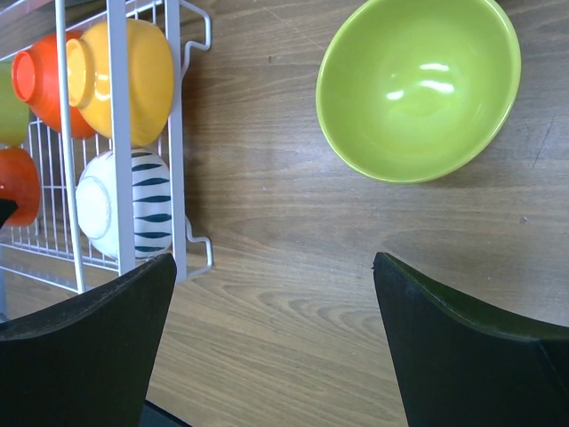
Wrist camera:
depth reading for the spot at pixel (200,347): 0.394 m
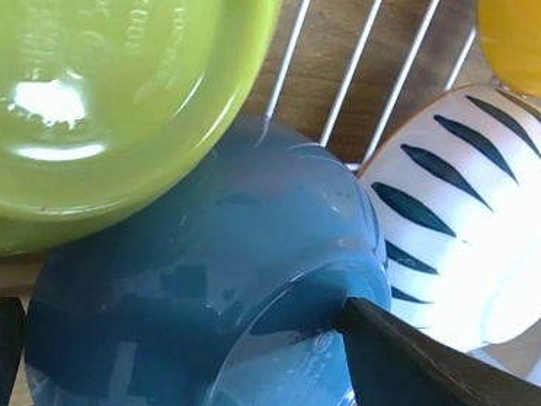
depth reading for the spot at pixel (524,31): 0.194 m
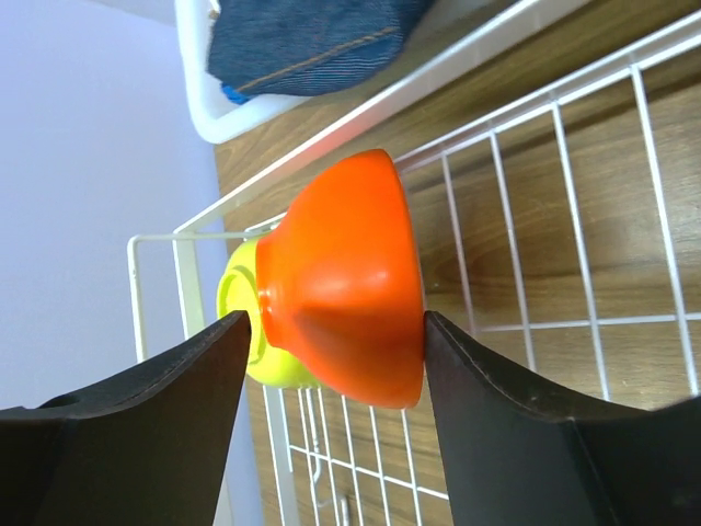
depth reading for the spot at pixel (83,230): 0.446 m
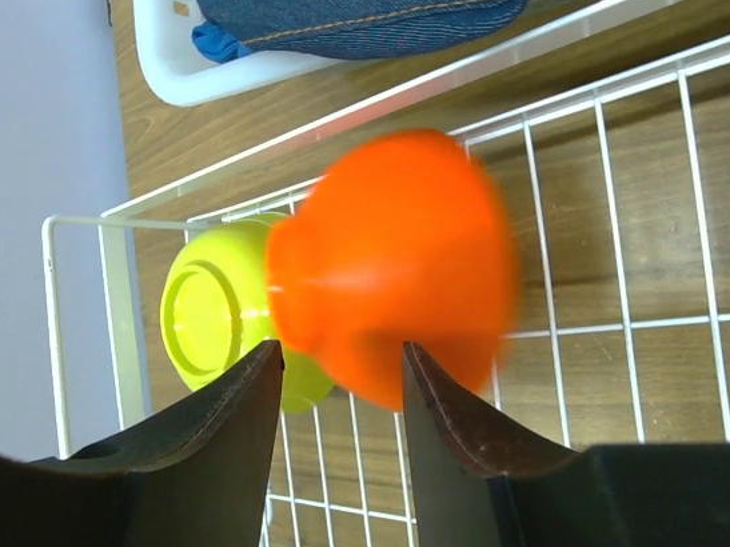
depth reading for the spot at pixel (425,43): 0.146 m
